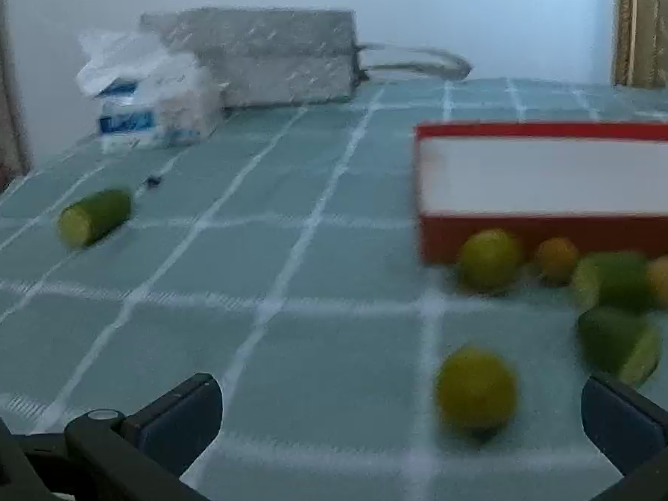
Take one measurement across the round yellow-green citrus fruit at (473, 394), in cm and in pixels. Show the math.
Actual size ≈ 3.5 cm
Endpoints: (434, 386), (517, 403)
Apparent size = √((517 − 434)² + (403 − 386)²) = 85 px
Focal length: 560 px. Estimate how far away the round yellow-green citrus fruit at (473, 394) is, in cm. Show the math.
Distance from the camera = focal length × actual size ÷ apparent size = 560 × 3.5 ÷ 85 = 23.1 cm
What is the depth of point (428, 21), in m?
0.919
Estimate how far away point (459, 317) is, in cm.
29.2
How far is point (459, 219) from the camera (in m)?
0.330
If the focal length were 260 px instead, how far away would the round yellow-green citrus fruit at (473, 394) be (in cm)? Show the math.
Distance from the camera = focal length × actual size ÷ apparent size = 260 × 3.5 ÷ 85 = 10.7 cm
